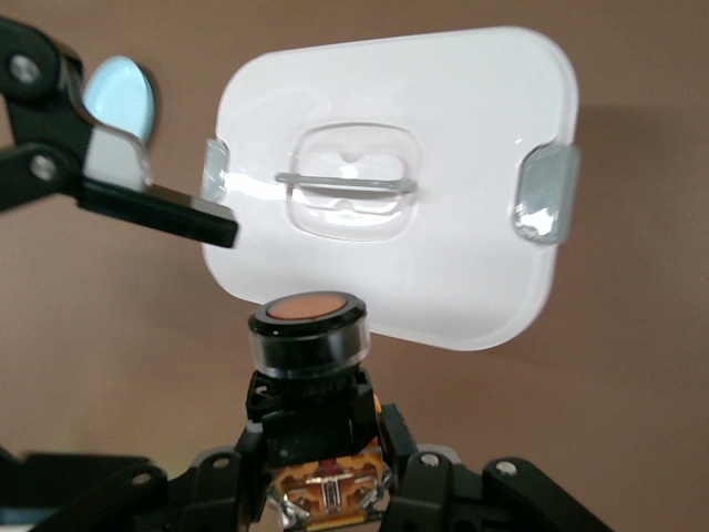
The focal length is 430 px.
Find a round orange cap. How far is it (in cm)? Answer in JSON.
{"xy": [308, 309], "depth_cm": 13.4}
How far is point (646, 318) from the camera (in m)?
0.385
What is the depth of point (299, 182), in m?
0.341
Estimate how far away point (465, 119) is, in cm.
31.4
